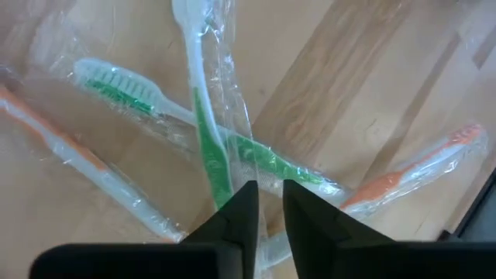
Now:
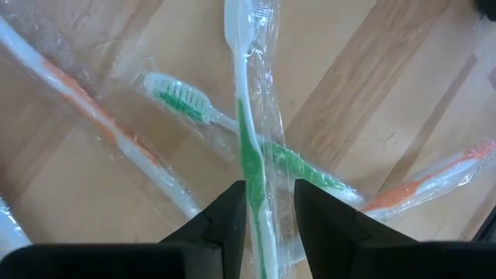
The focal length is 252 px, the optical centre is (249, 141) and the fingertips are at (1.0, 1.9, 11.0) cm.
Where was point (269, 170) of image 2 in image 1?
[235, 167]
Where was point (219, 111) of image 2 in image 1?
[172, 102]
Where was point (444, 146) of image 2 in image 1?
[428, 132]
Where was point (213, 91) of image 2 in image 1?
[163, 78]
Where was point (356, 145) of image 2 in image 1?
[334, 134]
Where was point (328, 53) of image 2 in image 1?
[298, 32]
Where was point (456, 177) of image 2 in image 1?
[441, 165]
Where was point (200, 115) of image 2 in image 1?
[146, 107]
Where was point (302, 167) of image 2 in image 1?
[274, 161]
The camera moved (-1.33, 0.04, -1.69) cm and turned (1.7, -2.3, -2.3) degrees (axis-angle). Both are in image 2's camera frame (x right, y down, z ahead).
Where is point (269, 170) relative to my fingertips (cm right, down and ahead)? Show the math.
Same point in image 1: (235, 167)
Lens distortion: small
Without the rotation = (235, 167) rotated by (-1.7, 2.3, 2.3) degrees = (244, 174)
Parallax in x = 244 − 269 = -25 px
Pixels from centre = 244 − 249 = -5 px
Depth = (focal length × move right − pixels from centre × move ahead) / parallax = (252 × (-1.33) − (-5) × (-1.69)) / (-25) = (-335.16 − 8.45) / (-25) = -343.61 / (-25) = 13.7 cm
Right of the camera = (x − centre x) × depth / focal length = (269 − 249) × 13.7 / 252 = 1.1 cm
Down from the camera = (y − centre y) × depth / focal length = (170 − 141) × 13.7 / 252 = 1.6 cm
Offset = (right, down, depth) − fingertips = (1.1, 1.6, 13.7) − (1.0, 1.9, 11.0) = (0.1, -0.3, 2.7) cm
Between the fingers? no
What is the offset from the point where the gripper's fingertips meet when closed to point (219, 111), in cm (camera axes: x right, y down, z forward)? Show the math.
Same point in image 1: (172, 102)
Lens distortion: small
Without the rotation = (172, 102) rotated by (-1.7, 2.3, 2.3) degrees = (185, 107)
Parallax in x = 185 − 219 = -34 px
Pixels from centre = 185 − 249 = -64 px
Depth = (focal length × move right − pixels from centre × move ahead) / parallax = (252 × (-1.33) − (-64) × (-1.69)) / (-34) = (-335.16 − 108.16) / (-34) = -443.32 / (-34) = 13.0 cm
Right of the camera = (x − centre x) × depth / focal length = (219 − 249) × 13.0 / 252 = -1.5 cm
Down from the camera = (y − centre y) × depth / focal length = (111 − 141) × 13.0 / 252 = -1.5 cm
Offset = (right, down, depth) − fingertips = (-1.5, -1.5, 13.0) − (1.0, 1.9, 11.0) = (-2.5, -3.4, 2.0) cm
Between the fingers? no
